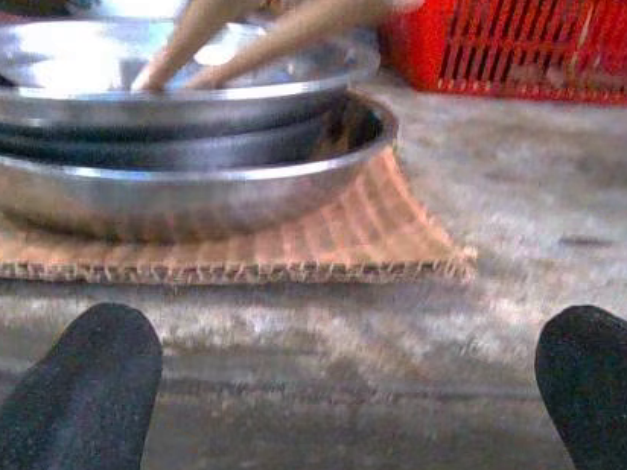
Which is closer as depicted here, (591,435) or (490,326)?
(591,435)

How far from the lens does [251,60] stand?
185 millimetres

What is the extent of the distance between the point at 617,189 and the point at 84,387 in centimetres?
26.7

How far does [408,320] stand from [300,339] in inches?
1.21

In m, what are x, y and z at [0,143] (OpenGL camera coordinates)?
(-0.081, 0.023, -0.159)

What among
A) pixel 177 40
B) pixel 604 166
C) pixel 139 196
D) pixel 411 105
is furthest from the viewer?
pixel 411 105

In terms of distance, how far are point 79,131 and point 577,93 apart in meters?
0.393

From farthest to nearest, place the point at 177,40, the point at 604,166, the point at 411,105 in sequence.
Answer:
the point at 411,105, the point at 604,166, the point at 177,40

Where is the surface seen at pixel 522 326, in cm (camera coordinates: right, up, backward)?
(5.5, -2.5, -16.6)

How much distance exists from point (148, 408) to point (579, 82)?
0.439m

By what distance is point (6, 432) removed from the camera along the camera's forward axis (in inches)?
2.44

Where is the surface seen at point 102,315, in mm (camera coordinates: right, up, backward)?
(-31, -12, -90)

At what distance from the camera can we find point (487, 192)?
0.864 feet

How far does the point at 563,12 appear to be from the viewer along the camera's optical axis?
1.391 ft

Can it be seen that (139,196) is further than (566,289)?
No

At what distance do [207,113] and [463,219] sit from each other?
0.380 feet

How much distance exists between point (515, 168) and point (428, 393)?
185mm

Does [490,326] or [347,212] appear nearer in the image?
[490,326]

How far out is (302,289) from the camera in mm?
173

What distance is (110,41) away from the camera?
26.1 centimetres

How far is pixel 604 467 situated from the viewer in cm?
8.0

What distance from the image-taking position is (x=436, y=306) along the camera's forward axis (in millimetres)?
170

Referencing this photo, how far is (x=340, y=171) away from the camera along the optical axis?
176 millimetres
